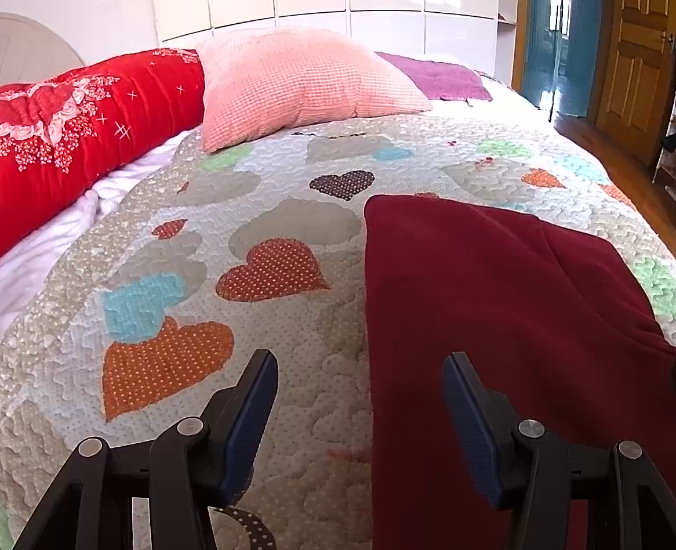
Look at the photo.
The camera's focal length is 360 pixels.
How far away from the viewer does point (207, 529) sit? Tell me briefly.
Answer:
Roughly 5.1 cm from the viewpoint.
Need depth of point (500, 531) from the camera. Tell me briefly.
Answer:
Estimated at 11.0 cm.
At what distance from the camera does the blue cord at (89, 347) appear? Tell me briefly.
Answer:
The camera can't see the blue cord from here.
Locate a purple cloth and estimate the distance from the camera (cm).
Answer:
(439, 78), 78.2 cm
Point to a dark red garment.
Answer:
(507, 324)
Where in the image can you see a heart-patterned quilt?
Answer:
(247, 219)
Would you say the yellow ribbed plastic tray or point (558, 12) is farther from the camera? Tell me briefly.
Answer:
I don't see a yellow ribbed plastic tray.
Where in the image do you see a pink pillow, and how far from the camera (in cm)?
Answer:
(305, 80), 52.9 cm
